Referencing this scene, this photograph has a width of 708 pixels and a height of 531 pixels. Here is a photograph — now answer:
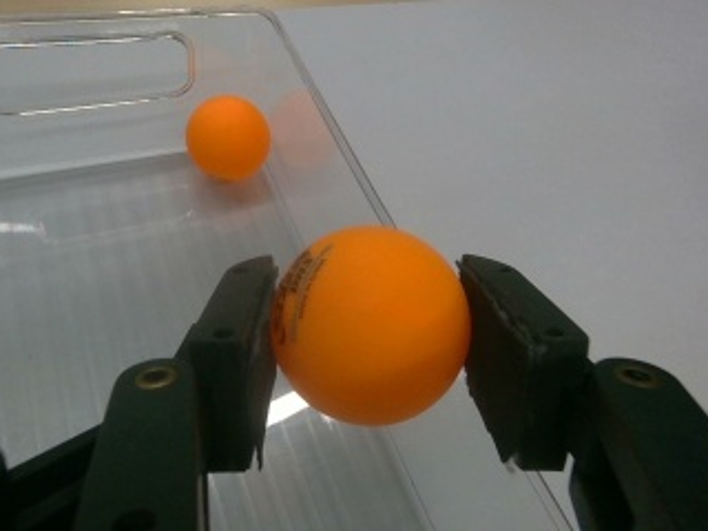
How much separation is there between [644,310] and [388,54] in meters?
0.229

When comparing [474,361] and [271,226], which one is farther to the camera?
[271,226]

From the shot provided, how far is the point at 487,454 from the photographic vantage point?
20.6 cm

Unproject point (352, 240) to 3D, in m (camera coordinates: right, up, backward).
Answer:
(0.000, 0.004, -0.078)

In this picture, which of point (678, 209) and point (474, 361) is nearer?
point (474, 361)

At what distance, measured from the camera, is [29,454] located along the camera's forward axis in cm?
16.1

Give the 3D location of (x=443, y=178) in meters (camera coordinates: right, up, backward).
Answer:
(0.052, 0.051, -0.287)

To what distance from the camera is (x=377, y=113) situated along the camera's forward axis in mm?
302

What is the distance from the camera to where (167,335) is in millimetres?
195

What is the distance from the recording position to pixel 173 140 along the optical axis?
249 mm

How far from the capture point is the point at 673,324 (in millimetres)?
272

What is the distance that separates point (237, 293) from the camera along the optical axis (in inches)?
3.38

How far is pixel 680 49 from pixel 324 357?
1.700 ft

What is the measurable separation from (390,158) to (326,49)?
9.9cm

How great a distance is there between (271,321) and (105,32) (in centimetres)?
15.6

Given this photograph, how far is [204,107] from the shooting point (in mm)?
213

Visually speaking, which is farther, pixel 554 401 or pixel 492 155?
pixel 492 155
